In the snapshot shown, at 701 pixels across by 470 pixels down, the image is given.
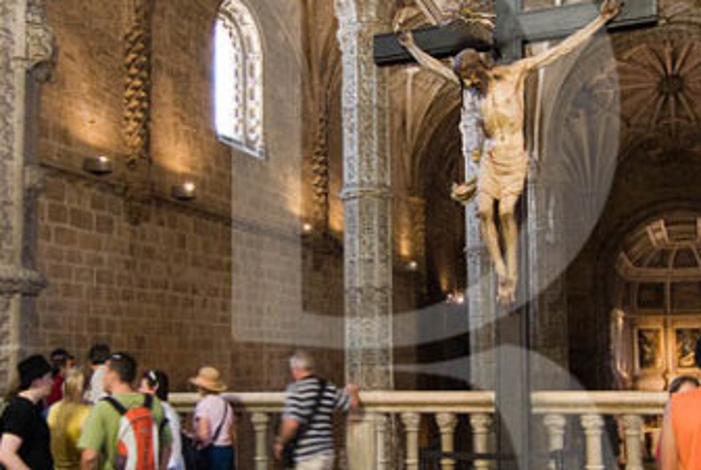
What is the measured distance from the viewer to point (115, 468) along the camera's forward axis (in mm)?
4961

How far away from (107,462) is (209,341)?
44.3ft

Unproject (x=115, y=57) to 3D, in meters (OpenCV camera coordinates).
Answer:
(-3.94, -2.98, 16.08)

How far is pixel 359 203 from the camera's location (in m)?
13.0

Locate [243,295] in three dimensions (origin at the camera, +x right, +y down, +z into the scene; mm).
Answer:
(-2219, 1255, 19726)

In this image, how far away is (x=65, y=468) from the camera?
5516 millimetres

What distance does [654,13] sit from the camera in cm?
530

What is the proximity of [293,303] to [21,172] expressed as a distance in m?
15.6

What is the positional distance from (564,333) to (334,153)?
9454 mm

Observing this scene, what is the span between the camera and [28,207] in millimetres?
6500

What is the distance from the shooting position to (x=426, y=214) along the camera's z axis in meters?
30.9

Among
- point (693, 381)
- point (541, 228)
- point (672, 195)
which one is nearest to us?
point (693, 381)

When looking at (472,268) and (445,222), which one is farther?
(445,222)

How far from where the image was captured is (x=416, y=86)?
28183 mm

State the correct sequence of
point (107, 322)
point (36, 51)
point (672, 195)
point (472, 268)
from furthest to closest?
point (672, 195) > point (472, 268) > point (107, 322) > point (36, 51)

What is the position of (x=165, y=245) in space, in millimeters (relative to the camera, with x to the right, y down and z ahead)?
(-3325, 190, 17202)

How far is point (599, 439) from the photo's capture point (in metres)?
6.50

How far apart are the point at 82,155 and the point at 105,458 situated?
10.9 m

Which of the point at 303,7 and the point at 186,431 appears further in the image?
the point at 303,7

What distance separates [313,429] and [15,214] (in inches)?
96.8

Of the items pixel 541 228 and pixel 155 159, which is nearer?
pixel 155 159

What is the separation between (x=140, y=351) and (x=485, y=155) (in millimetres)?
11559

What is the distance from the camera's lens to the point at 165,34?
17.6 metres
